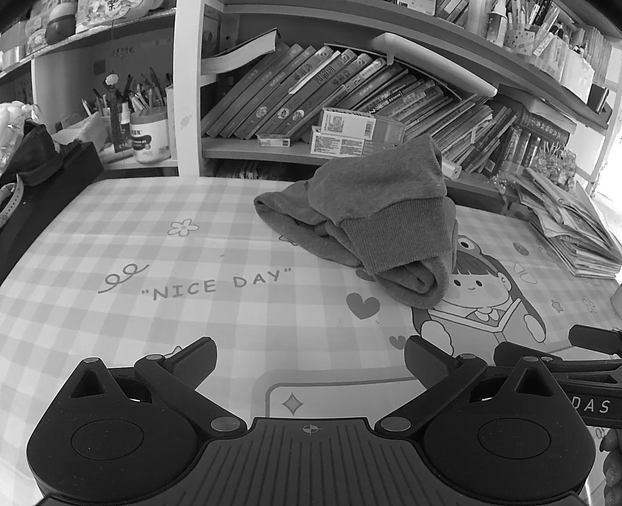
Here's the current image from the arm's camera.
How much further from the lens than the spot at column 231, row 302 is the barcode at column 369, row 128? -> 0.176 m
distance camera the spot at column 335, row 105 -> 0.456 m
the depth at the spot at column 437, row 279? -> 0.249 m
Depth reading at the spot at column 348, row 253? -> 0.316 m
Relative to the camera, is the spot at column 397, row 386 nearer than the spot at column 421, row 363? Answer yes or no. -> no
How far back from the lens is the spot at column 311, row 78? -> 0.421 m
